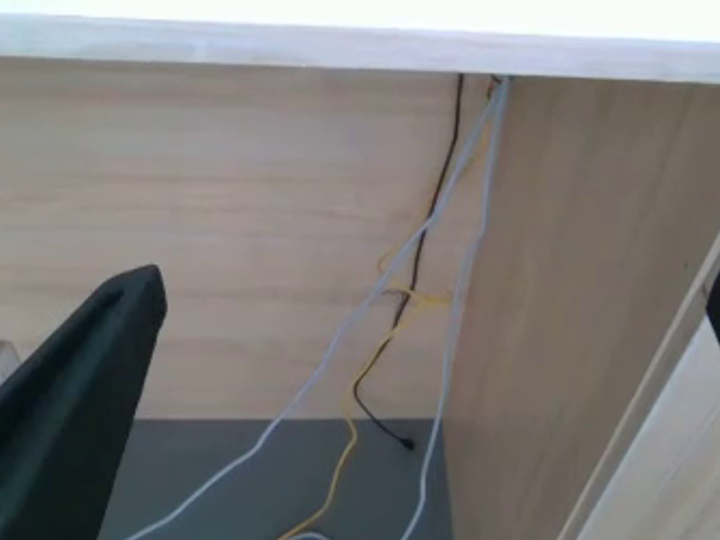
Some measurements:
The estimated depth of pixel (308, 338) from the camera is 111.7 cm.
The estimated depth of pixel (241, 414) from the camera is 125.7 cm.
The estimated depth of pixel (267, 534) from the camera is 111.3 cm.
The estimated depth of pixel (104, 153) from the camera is 88.9 cm.
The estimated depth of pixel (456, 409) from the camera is 109.6 cm.
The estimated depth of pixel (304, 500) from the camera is 115.0 cm.
